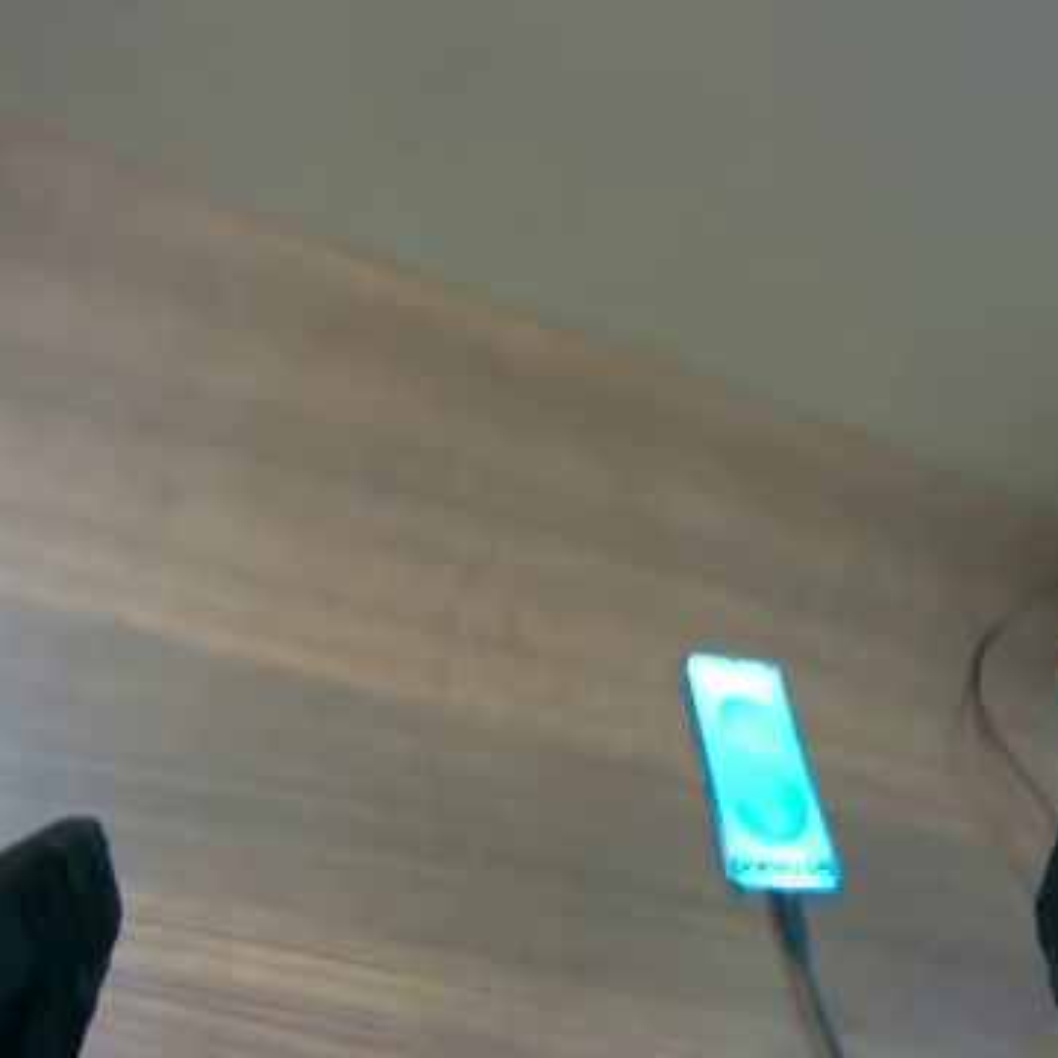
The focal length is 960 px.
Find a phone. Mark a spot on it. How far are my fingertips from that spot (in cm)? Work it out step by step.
Where the fingertips would meet: at (577, 868), depth ≈ 9.5 cm
Phone: at (765, 797), depth ≈ 53.7 cm
Forward = object depth - fingertip depth = 53.7 - 9.5 = 44.2 cm
Right of the fingertips ≈ 10.2 cm
Down from the fingertips ≈ 11.7 cm
Distance = sqrt(forward^2 + right^2 + down^2) = sqrt(44.2^2 + 10.2^2 + 11.7^2) = 46.8 cm
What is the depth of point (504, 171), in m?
0.69
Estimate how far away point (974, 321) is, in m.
0.77
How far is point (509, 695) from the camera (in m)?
0.52
